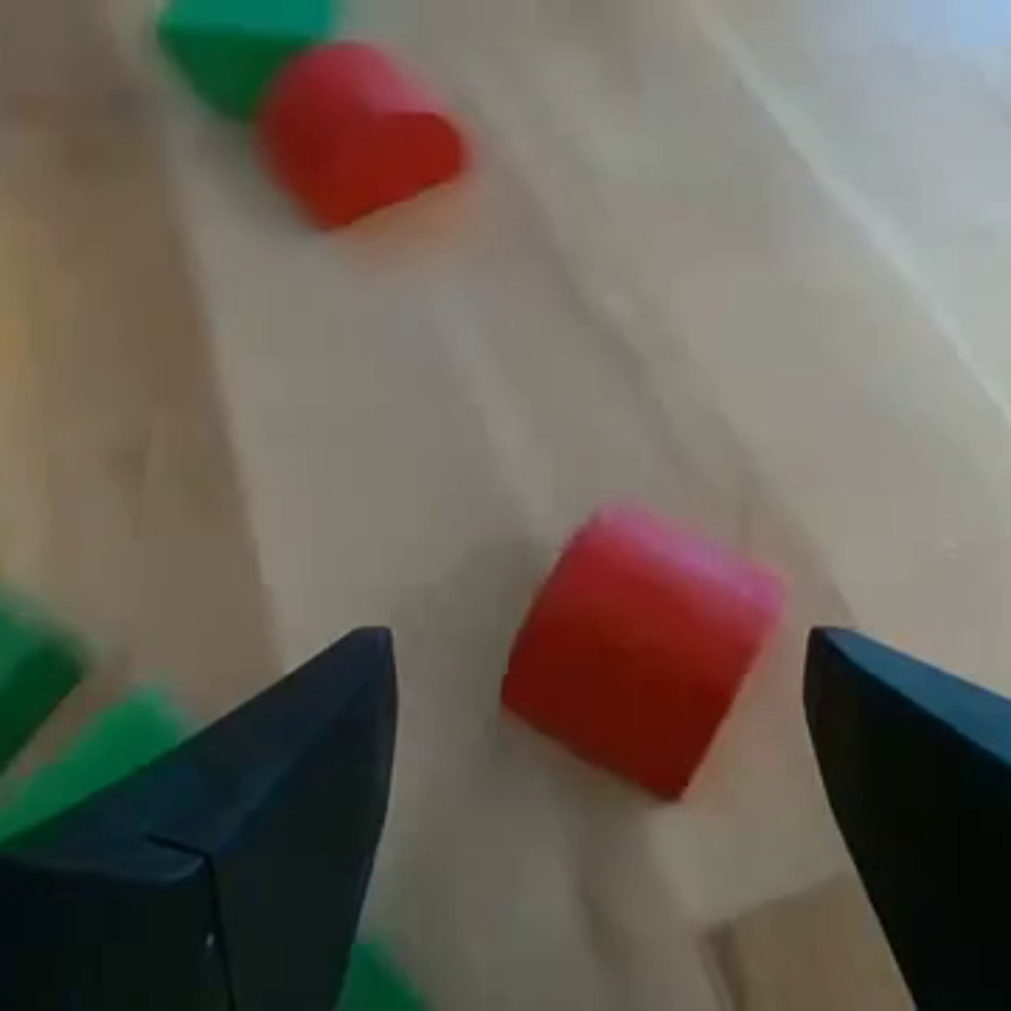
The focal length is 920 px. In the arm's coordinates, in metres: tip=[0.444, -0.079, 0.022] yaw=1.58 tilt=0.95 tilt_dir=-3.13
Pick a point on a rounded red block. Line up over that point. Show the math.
Rounded red block: at (641, 647)
Where the gripper would land: (603, 714)
Error right in the image ≈ 0.005 m
Error up in the image ≈ 0.007 m
Image right, in the arm's axes = (cos(yaw), sin(yaw)) = (cos(1.58), sin(1.58)) = (-0.009, 1.000)
Image up, in the arm's axes = (-sin(yaw), cos(yaw)) = (-1.000, -0.009)
Move = error right × image right + error up × image up = 0.005 × (-0.009, 1.000) + 0.007 × (-1.000, -0.009) = (-0.007, 0.005) m
Goal = tip + move = (0.444, -0.079) + (-0.007, 0.005) = (0.437, -0.074) m
Length of the move = √((-0.007)² + 0.005²) = 0.009 m
Lined up before the move (within 0.02 m)? 0.009 < 0.02, so yes
